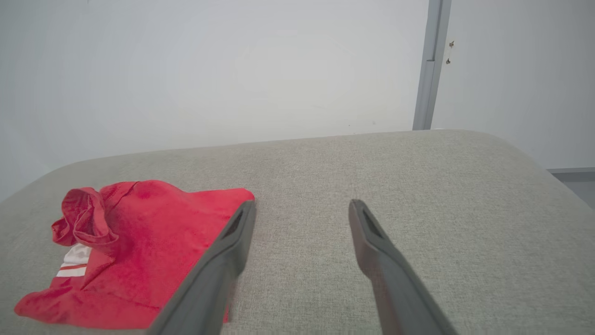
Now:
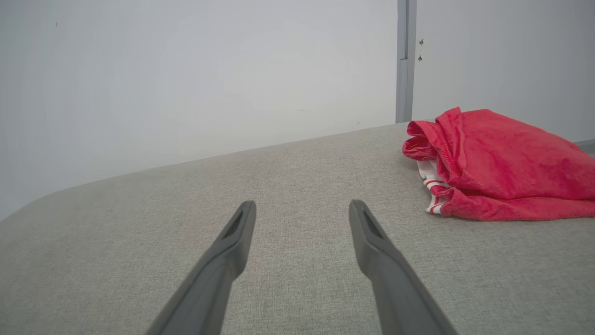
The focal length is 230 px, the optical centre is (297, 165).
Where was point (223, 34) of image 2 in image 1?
[244, 23]
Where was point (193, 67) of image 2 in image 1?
[213, 53]
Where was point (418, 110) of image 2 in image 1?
[439, 116]
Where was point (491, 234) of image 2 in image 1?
[475, 271]
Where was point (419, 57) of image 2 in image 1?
[447, 61]
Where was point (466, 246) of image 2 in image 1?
[446, 279]
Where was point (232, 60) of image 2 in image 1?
[251, 49]
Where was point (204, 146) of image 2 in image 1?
[218, 132]
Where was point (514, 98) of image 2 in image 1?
[546, 113]
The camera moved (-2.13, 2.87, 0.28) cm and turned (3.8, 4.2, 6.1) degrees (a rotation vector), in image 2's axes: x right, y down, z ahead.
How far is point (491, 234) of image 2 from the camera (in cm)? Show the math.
Same point in image 1: (475, 271)
Lens distortion: small
Without the rotation = (475, 271) rotated by (-3.8, -4.2, -6.1) degrees = (465, 265)
Shift in y = 265 − 234 = 31 px
Pixels from centre = 265 − 165 = 100 px
Depth = (focal length × move down − pixels from centre × move ahead) / shift = (230 × 2.87 − 100 × 0.28) / 31 = (660.1 − 28) / 31 = 632.1 / 31 = 20.4 cm
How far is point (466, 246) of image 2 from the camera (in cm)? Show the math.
Same point in image 1: (446, 279)
Lens distortion: small
Without the rotation = (446, 279) rotated by (-3.8, -4.2, -6.1) degrees = (439, 277)
Shift in y = 277 − 246 = 31 px
Pixels from centre = 277 − 165 = 112 px
Depth = (focal length × move down − pixels from centre × move ahead) / shift = (230 × 2.87 − 112 × 0.28) / 31 = (660.1 − 31.36) / 31 = 628.74 / 31 = 20.3 cm
